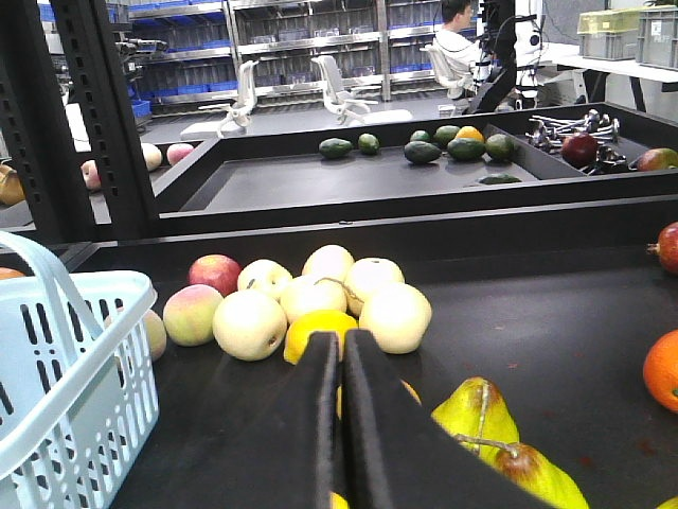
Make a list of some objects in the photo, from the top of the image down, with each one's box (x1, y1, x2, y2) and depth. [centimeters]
1. orange fruit: [454, 126, 485, 142], 140.5 cm
2. red apple: [560, 133, 599, 169], 118.2 cm
3. green avocado: [319, 138, 353, 159], 150.1 cm
4. green avocado: [447, 138, 485, 161], 135.5 cm
5. green avocado: [404, 141, 442, 164], 134.9 cm
6. white plastic basket: [0, 231, 159, 509], 38.4 cm
7. red apple: [188, 254, 242, 297], 73.7 cm
8. orange fruit: [643, 330, 678, 413], 47.1 cm

